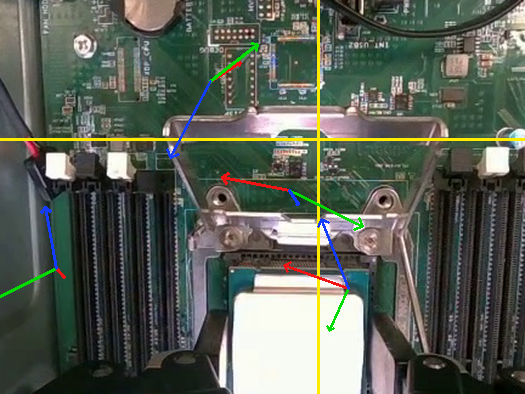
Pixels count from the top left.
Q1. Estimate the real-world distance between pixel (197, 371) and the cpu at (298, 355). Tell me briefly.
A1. 4.8 cm or so.

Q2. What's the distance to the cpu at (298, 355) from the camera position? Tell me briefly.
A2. Roughly 14.3 cm.

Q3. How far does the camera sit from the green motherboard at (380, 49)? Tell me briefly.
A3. The depth is 15.8 cm.

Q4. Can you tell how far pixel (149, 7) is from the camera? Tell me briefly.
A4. Roughly 15.8 cm.

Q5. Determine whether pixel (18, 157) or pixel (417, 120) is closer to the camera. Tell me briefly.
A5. That's pixel (417, 120).

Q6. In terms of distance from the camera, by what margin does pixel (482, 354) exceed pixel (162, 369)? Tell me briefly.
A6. Estimated 5.8 cm.

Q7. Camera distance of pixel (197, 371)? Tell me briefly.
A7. Pixel (197, 371) sits about 10.4 cm away.

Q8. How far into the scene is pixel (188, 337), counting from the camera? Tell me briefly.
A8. The camera is 17.5 cm from pixel (188, 337).

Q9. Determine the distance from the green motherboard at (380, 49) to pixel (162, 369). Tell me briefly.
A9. Somewhere around 11.9 cm.

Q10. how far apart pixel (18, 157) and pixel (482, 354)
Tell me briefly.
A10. Close to 17.2 cm.

